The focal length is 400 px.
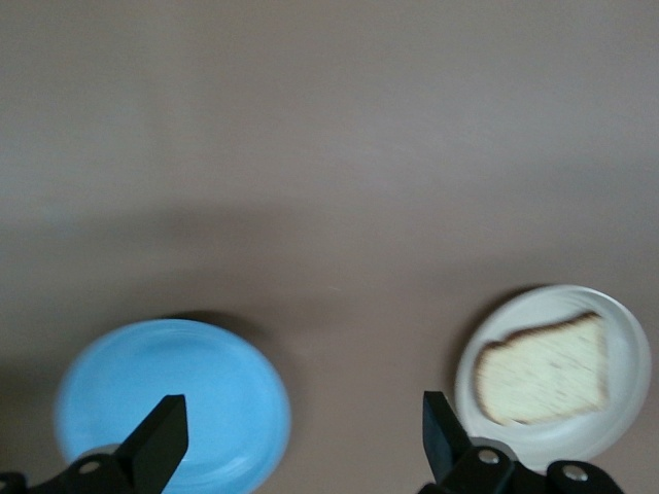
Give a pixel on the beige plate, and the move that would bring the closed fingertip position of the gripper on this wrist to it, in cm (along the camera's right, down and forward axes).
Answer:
(633, 371), offset (32.5, 6.3, 25.0)

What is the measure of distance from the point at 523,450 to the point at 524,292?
0.568 ft

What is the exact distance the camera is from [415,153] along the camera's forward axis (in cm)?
36.7

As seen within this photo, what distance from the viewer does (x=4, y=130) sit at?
32.6 cm

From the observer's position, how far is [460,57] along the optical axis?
1.165 ft

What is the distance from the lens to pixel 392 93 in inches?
13.97

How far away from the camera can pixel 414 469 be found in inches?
16.98

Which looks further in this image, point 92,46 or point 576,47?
point 576,47

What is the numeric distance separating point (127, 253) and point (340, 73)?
247mm

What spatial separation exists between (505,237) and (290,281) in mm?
214

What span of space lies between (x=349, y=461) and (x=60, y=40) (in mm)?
470

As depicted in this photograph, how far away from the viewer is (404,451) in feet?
1.396

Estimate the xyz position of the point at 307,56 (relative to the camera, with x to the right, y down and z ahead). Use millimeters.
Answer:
(-22, -168, 341)

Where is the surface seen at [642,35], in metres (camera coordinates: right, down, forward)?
(0.287, -0.200, 0.369)

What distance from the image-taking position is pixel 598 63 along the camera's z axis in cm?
36.9

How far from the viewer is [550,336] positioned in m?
0.402

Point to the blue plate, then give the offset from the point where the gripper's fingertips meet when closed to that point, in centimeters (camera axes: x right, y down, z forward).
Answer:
(154, 376), offset (-15.7, 5.5, 20.9)

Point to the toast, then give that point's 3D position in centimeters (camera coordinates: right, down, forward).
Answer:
(545,371), at (22.0, 12.4, 40.9)

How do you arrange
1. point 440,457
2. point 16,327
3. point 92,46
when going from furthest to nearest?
point 16,327 > point 92,46 > point 440,457

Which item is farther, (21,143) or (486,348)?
(486,348)
